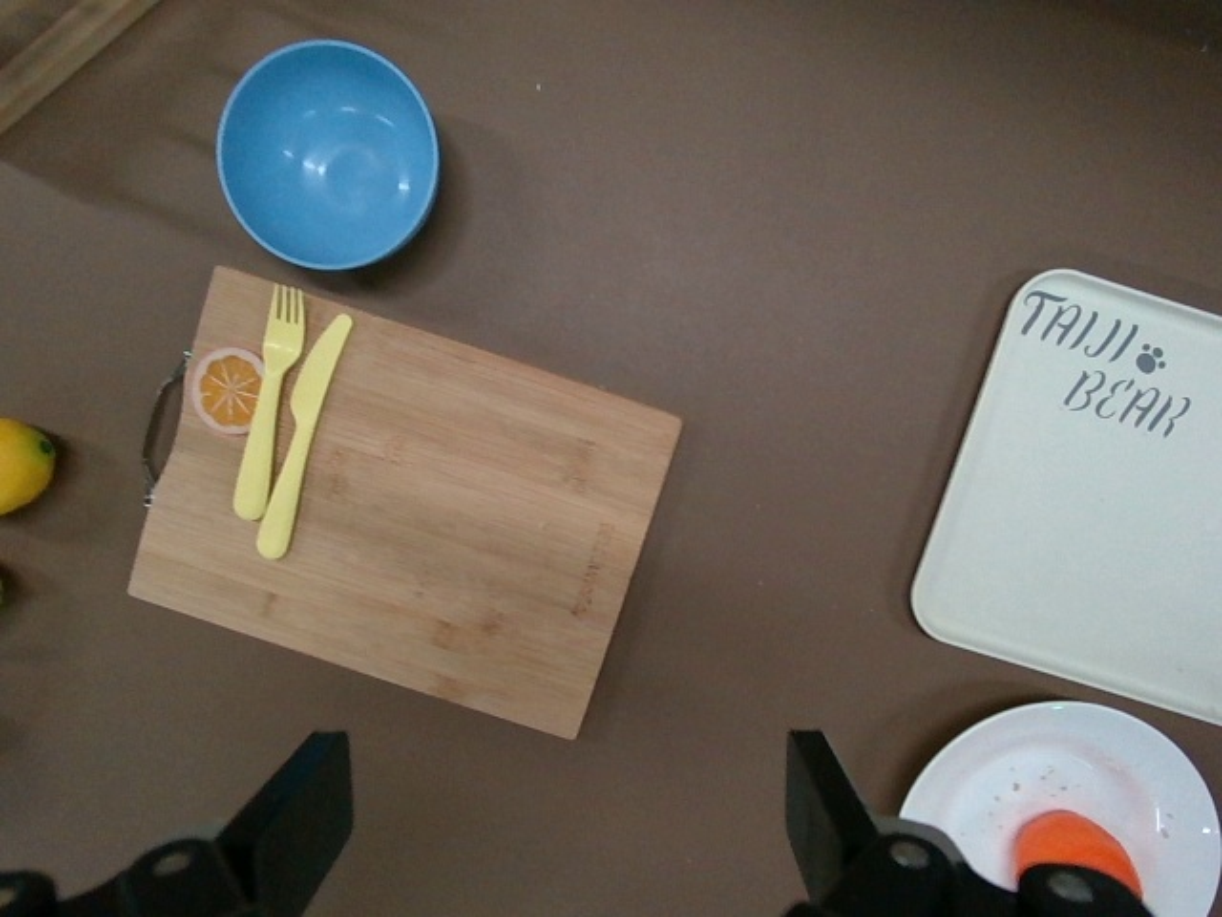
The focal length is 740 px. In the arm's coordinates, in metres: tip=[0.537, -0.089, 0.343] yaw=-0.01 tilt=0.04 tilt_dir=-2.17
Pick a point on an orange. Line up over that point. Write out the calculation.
Orange: at (226, 381)
Where the gripper would land: (614, 497)
Error right in the picture ≈ -0.259 m
Error up in the picture ≈ 0.082 m
Picture right, in the arm's axes = (cos(yaw), sin(yaw)) = (cos(-0.01), sin(-0.01)) = (1.000, -0.010)
Picture up, in the arm's axes = (-sin(yaw), cos(yaw)) = (0.010, 1.000)
Move = error right * picture right + error up * picture up = -0.259 * (1.000, -0.010) + 0.082 * (0.010, 1.000) = (-0.258, 0.085) m
Target = tip + move = (0.537, -0.089) + (-0.258, 0.085) = (0.279, -0.004) m
Length of the move = sqrt((-0.258)^2 + 0.085^2) = 0.272 m
Lined up before the move (within 0.02 m)? 0.272 >= 0.02, so no
